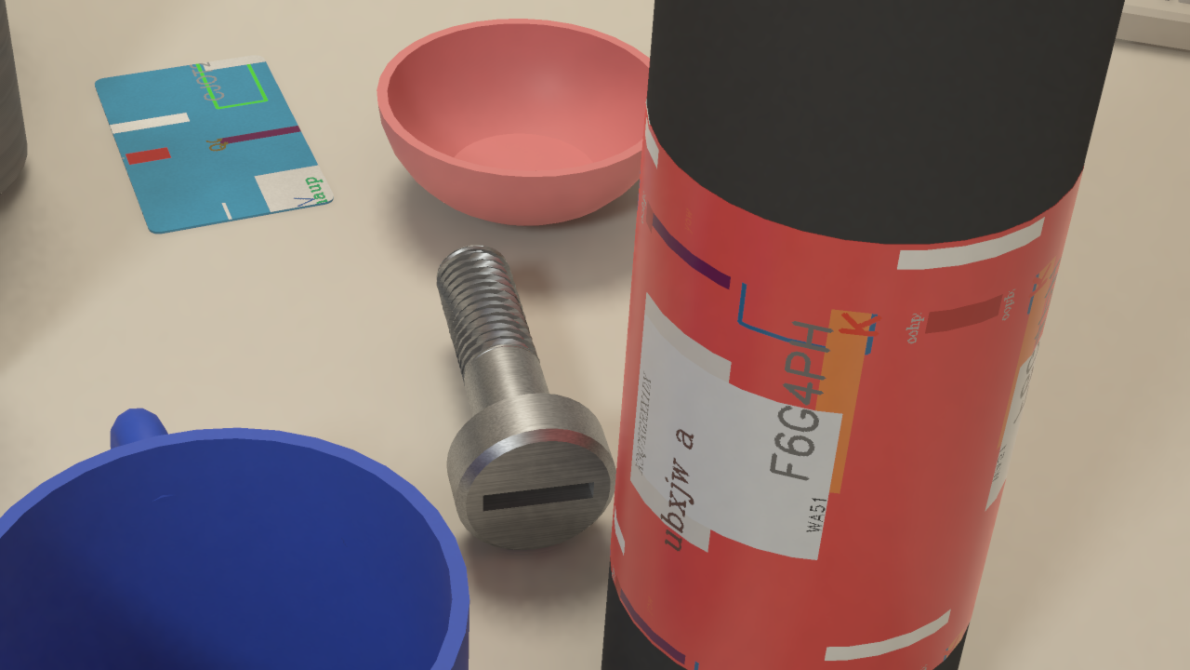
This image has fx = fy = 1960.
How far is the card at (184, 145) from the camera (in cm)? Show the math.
True size ≈ 5.3 cm
Edge pixels: (122, 157), (297, 126)
Apparent size = √((297 − 122)² + (157 − 126)²) = 178 px
Depth = focal length × true size / apparent size = 1960 × 5.3 / 178 = 58.4 cm
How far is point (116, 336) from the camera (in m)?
0.517
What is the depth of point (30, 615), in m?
0.356
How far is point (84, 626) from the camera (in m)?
0.373
